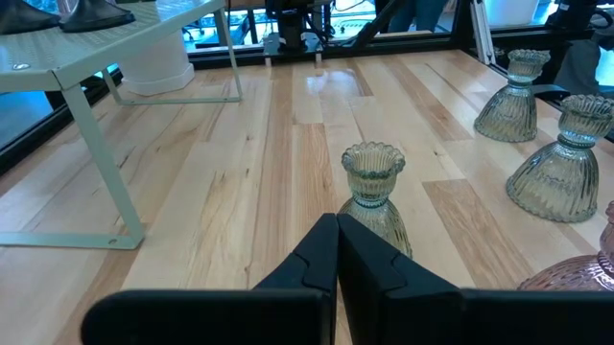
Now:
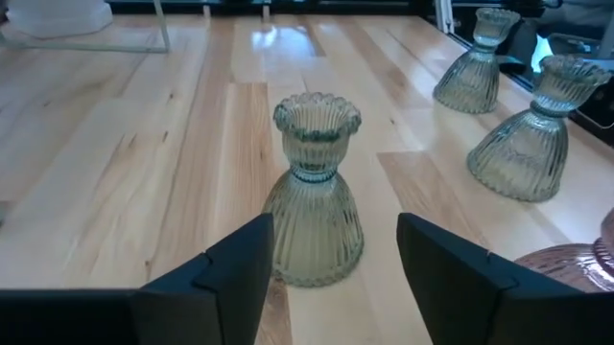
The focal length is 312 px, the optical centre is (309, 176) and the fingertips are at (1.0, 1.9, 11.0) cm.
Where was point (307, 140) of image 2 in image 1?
[366, 178]
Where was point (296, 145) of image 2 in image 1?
[358, 181]
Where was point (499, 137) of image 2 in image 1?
[532, 165]
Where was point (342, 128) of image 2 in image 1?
[391, 169]
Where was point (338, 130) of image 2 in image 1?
[388, 171]
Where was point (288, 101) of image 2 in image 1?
[350, 149]
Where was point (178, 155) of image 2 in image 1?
[259, 187]
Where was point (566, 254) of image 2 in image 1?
[581, 265]
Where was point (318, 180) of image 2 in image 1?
[374, 206]
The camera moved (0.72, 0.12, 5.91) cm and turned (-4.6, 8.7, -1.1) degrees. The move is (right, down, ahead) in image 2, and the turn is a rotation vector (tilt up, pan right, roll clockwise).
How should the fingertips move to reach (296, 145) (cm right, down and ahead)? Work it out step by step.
Match in image 1: (358, 181)
Lens distortion: small, but there's too little parallax to triangulate reliably
Depth ≈ 14.4 cm
Right of the camera = (x − centre x) × depth / focal length = (296 − 309) × 14.4 / 312 = -0.6 cm
Down from the camera = (y − centre y) × depth / focal length = (145 − 176) × 14.4 / 312 = -1.4 cm
Offset = (right, down, depth) − fingertips = (-0.6, -1.4, 14.4) − (1.0, 1.9, 11.0) = (-1.6, -3.3, 3.4) cm
If I closed now, would that point be between the fingertips? no
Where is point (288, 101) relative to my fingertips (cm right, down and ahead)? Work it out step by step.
Match in image 1: (350, 149)
Lens distortion: small
Without the rotation = (350, 149) rotated by (4.6, -8.7, 1.1) degrees = (303, 124)
Parallax in y = 124 − 101 = 23 px
Pixels from centre = 124 − 176 = -52 px
Depth = (focal length × move down − pixels from centre × move ahead) / parallax = (312 × 0.12 − (-52) × 5.91) / 23 = (37.44 − (-307.32)) / 23 = 344.76 / 23 = 15.0 cm
Right of the camera = (x − centre x) × depth / focal length = (288 − 309) × 15.0 / 312 = -1.0 cm
Down from the camera = (y − centre y) × depth / focal length = (101 − 176) × 15.0 / 312 = -3.6 cm
Offset = (right, down, depth) − fingertips = (-1.0, -3.6, 15.0) − (1.0, 1.9, 11.0) = (-2.0, -5.5, 4.0) cm
If I closed now, would that point be between the fingertips? no
